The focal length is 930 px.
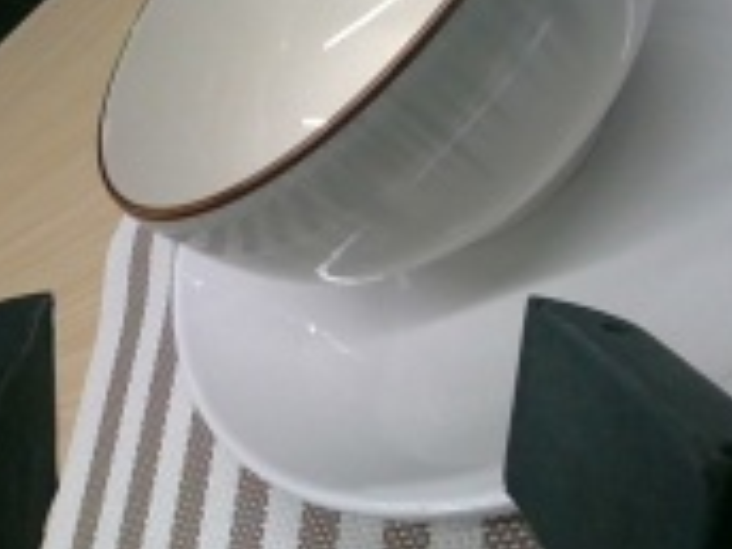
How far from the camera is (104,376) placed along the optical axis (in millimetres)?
288

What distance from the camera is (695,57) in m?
0.191

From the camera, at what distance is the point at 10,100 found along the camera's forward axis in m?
0.518

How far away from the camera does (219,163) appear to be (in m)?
0.203

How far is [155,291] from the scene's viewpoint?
0.957 feet

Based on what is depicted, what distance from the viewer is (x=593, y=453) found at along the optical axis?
8.8 centimetres

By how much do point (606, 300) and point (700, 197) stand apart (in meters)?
0.023

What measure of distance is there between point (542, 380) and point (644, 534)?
21 mm

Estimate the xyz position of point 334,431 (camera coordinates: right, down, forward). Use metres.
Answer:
(-0.007, 0.032, 0.190)

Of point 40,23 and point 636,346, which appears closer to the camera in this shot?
point 636,346

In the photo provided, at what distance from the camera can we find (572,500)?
3.59 inches

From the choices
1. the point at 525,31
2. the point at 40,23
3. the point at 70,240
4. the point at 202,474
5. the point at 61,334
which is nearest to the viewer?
the point at 525,31

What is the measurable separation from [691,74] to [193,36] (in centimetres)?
10.5

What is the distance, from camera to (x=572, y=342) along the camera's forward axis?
0.092 meters

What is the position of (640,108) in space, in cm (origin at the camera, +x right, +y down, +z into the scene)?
(5.2, -3.2, 19.3)

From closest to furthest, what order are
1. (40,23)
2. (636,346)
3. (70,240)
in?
1. (636,346)
2. (70,240)
3. (40,23)

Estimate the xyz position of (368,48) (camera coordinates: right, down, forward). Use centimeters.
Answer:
(0.0, -5.1, 21.5)

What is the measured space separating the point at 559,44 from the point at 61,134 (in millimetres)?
332

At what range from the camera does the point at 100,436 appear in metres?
0.273

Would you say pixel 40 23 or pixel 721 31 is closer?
pixel 721 31

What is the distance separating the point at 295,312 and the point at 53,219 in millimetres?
200

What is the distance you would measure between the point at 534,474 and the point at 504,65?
6.6 centimetres

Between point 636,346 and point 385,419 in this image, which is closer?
point 636,346
